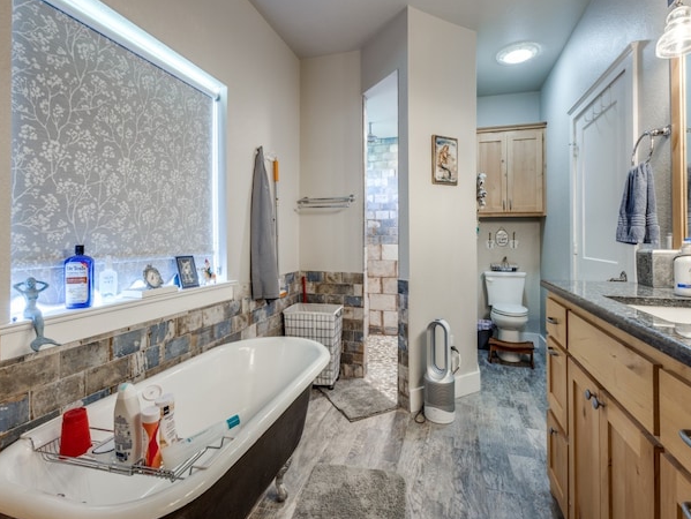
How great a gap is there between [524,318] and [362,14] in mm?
2952

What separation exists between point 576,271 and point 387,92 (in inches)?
84.7

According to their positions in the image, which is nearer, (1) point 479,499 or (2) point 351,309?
(1) point 479,499

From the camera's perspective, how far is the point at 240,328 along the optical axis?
217 centimetres

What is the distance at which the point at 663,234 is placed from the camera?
1.55 metres

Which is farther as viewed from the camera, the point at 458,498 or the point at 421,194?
the point at 421,194

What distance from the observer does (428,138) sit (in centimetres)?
242

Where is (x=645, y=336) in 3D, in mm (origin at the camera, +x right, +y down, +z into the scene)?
(665, 170, 726)

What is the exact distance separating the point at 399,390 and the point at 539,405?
3.35 ft

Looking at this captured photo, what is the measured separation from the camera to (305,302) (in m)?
3.04

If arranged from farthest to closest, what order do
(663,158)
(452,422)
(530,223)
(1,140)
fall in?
(530,223) → (452,422) → (663,158) → (1,140)

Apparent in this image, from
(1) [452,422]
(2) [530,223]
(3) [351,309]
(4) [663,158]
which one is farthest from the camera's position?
(2) [530,223]

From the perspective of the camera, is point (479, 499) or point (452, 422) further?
point (452, 422)

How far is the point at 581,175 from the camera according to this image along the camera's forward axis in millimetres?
2516

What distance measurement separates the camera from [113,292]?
1429mm

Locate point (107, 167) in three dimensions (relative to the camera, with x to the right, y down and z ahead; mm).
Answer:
(-1010, -391, 1408)

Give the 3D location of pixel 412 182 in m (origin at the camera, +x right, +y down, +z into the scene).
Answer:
(0.49, -0.56, 2.37)

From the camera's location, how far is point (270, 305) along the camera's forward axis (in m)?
2.54

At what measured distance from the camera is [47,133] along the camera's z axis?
119 cm

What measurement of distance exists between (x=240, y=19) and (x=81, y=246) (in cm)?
181

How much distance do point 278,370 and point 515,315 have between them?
2389 millimetres

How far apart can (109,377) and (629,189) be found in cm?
248

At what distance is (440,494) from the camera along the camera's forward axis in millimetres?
1614
